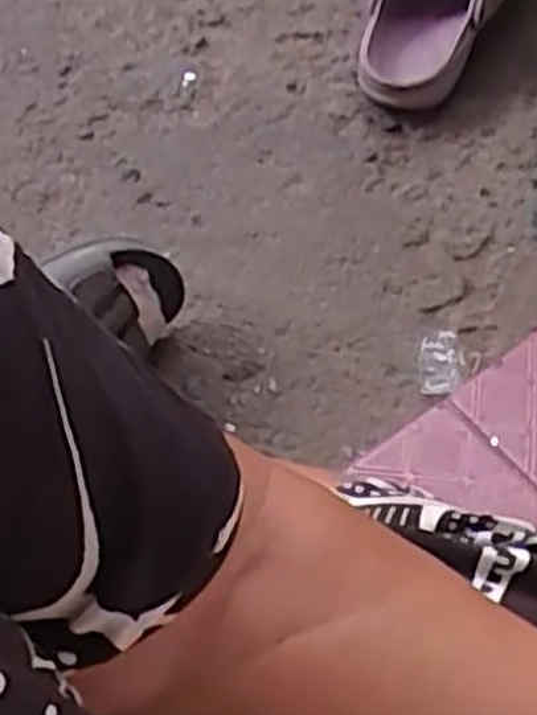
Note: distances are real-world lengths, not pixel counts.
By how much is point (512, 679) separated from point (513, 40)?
62.8 centimetres

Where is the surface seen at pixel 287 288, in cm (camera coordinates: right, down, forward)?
(1.4, -5.0, 73.4)

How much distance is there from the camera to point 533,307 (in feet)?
2.306

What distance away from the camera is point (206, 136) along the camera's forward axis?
0.820 metres

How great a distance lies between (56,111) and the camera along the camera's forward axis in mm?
856

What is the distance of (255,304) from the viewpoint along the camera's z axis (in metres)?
0.726

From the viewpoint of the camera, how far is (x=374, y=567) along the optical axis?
34.5cm

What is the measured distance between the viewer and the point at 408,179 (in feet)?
2.572

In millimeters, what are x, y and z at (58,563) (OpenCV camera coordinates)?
(-57, 56, 281)

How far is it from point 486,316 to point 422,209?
0.347 ft

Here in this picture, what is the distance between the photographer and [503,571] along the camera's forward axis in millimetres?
428

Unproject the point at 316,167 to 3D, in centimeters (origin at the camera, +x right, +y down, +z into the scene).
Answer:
(3.9, -15.0, 80.0)

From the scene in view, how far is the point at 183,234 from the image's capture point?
2.543 feet

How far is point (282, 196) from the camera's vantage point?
30.87 inches

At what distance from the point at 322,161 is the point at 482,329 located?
7.80 inches

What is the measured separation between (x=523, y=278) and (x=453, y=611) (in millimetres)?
423

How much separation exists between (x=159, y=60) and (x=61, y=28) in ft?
0.317
